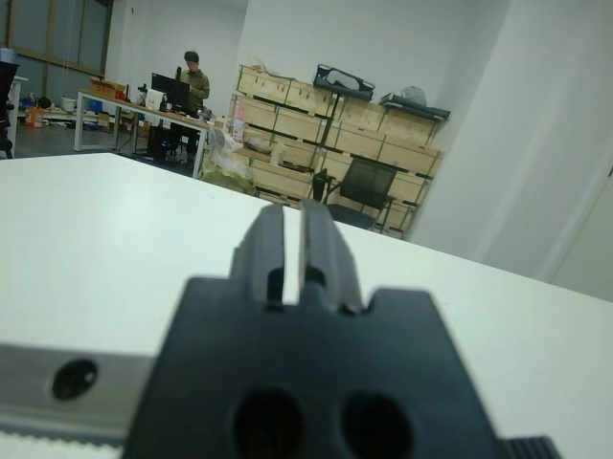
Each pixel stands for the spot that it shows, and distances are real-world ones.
Please estimate how far pixel x=594, y=228 lies from pixel x=14, y=39. Tell me briefly.
About 21.2 feet.
Tell me the distance from the viewpoint to pixel x=30, y=270. Answer in a sentence.
I'd say 0.8 feet.
Distance of pixel x=147, y=136 relative to pixel x=30, y=270? Tell me briefly.
Roughly 14.0 feet.
distance from camera to pixel x=594, y=228? Tell me briefly.
Maybe 7.7 feet.
Depth to pixel x=14, y=39, please. Tell me briefly.
Roughly 10.7 feet.
please estimate depth for pixel x=462, y=141
Tell me briefly.
8.1 feet.
From the camera's viewpoint, is pixel x=147, y=136 closer in than pixel x=418, y=100? Yes or no?
no
